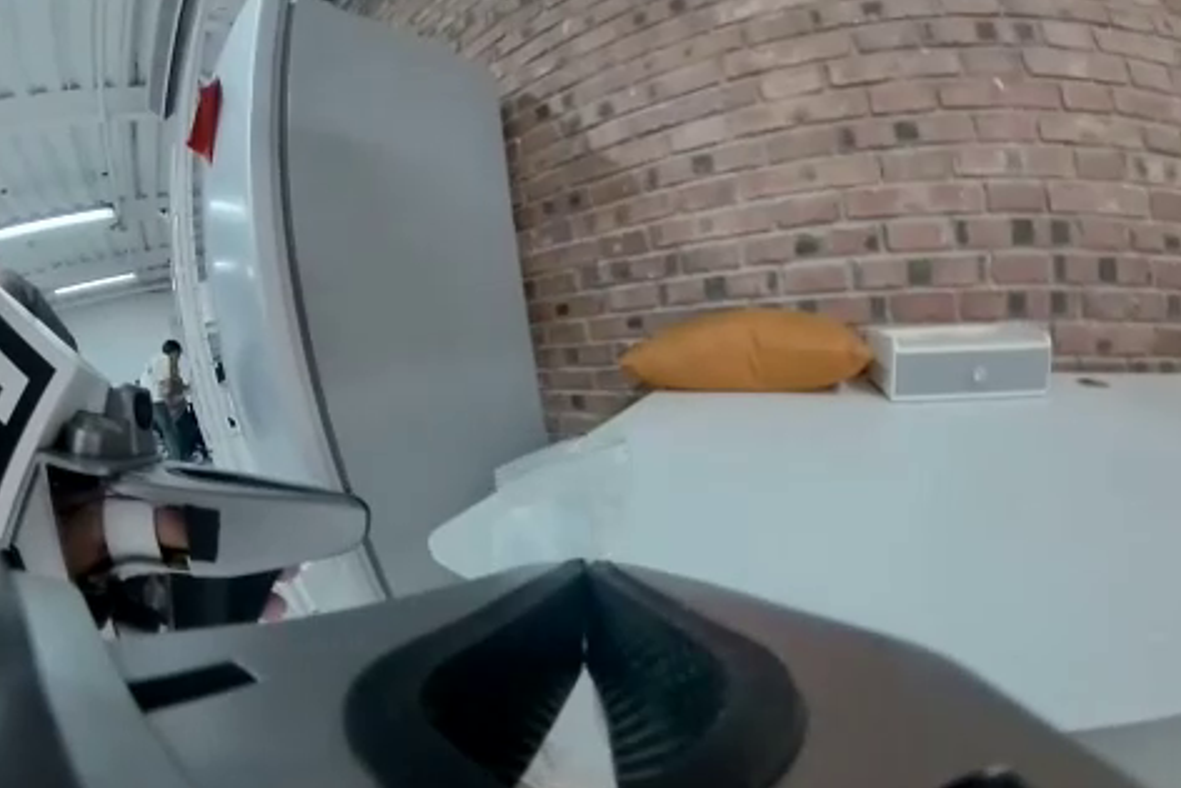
- the orange cushion at (734, 348) measured width (m): 0.119
- the tall grey fridge at (364, 268) or the small white box at (919, 361) farther away: tall grey fridge
- the tall grey fridge at (364, 268) / the small white box at (919, 361) distance (m): 0.804
